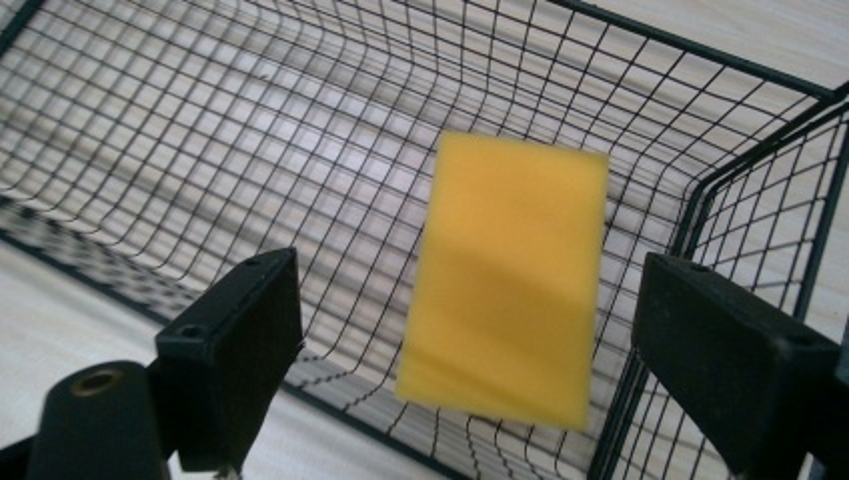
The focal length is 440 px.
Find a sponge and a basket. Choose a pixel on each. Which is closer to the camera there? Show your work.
Sponge: pixel (497, 355), depth ~ 15.5 cm
Basket: pixel (223, 125), depth ~ 22.3 cm
Compare the depths: 15.5 < 22.3
Closer to the camera: sponge
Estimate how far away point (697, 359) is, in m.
0.076
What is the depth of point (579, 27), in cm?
22.6
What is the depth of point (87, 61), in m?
0.238
